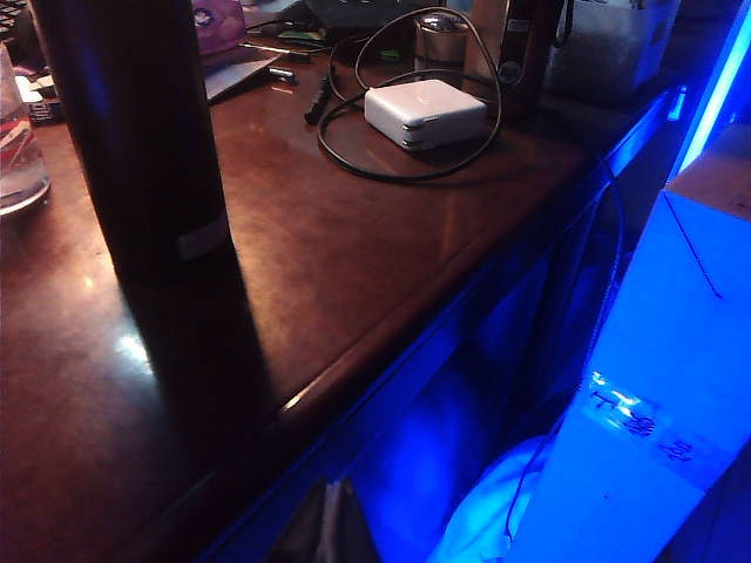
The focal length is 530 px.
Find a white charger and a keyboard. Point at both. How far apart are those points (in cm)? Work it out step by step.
White charger: at (426, 114), depth: about 41.8 cm
Keyboard: at (6, 24), depth: about 54.3 cm
Offset in the image plane: about 44.1 cm
Depth offset = 54.3 - 41.8 = 12.5 cm
Straight-line distance = sqrt(offset in the image plane^2 + depth offset^2) = sqrt(44.1^2 + 12.5^2) = 45.8 cm
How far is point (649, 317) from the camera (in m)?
0.371
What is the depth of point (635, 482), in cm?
44.4
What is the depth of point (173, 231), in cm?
27.2
